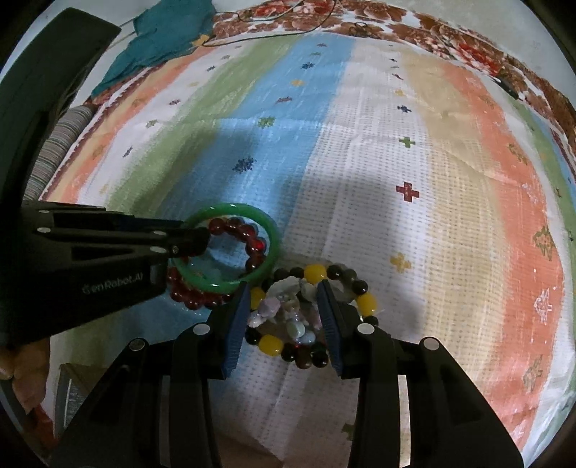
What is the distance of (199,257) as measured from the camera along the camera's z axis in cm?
16.0

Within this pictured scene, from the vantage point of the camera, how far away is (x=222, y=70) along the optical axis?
0.305m

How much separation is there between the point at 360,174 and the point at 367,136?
53 mm

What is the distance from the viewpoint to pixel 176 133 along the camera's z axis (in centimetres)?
23.3

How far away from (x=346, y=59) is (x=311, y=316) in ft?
1.272

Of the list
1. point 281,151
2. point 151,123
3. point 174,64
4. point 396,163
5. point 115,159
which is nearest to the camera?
point 396,163

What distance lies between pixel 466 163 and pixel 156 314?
0.313m

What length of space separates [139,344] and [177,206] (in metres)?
0.144

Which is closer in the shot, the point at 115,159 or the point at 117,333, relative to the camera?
the point at 117,333

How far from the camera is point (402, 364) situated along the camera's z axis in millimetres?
62

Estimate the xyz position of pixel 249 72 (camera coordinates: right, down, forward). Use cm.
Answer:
(-6.2, -26.4, 28.5)

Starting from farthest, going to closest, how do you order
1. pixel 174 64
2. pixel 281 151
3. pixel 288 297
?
pixel 174 64, pixel 281 151, pixel 288 297

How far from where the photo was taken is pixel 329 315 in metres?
0.090

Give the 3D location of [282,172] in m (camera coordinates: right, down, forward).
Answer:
(-0.004, -0.052, 0.181)

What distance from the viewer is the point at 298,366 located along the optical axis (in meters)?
0.113

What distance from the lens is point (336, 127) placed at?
0.197 m

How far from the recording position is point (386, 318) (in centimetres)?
12.3

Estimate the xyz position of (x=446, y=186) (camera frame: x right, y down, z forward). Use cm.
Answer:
(13.9, -4.3, 15.3)

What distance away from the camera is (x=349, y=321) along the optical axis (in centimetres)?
8.3

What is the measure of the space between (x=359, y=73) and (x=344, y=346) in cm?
34.3

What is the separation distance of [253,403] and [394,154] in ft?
0.738

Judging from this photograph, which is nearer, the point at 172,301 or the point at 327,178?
the point at 172,301

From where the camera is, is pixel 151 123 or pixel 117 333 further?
pixel 151 123
